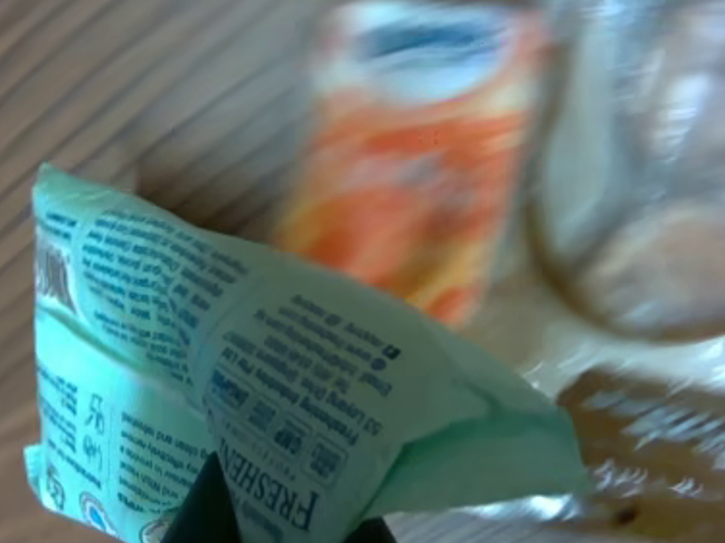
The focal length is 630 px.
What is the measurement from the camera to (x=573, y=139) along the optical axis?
0.17 m

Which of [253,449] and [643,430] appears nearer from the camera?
[253,449]

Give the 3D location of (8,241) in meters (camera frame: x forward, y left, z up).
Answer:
(0.182, 0.110, 0.009)

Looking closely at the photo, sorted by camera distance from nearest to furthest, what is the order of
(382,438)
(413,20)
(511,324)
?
1. (382,438)
2. (413,20)
3. (511,324)

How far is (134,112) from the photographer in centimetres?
17.3

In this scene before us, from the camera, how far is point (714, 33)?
168 millimetres

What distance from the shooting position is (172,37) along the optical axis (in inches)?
6.65

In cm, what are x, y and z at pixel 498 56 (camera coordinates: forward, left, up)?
(16.8, -3.5, 5.7)

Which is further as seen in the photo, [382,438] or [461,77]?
[461,77]

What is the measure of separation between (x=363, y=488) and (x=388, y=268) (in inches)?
4.40

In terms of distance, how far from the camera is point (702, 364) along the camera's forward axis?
0.19 meters

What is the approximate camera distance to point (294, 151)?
0.18 meters

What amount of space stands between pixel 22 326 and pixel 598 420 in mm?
177

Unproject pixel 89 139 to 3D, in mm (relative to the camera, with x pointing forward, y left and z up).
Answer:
(175, 80, 39)

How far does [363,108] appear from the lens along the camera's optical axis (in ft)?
0.56

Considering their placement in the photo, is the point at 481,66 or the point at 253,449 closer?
the point at 253,449

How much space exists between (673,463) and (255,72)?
0.16m

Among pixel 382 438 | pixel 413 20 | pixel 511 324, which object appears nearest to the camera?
pixel 382 438

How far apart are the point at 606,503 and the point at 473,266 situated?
83 millimetres

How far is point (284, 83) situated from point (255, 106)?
0.034 feet

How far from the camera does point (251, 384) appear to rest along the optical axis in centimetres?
7.6

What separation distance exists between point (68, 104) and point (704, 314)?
0.623 feet

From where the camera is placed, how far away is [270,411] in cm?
7.3
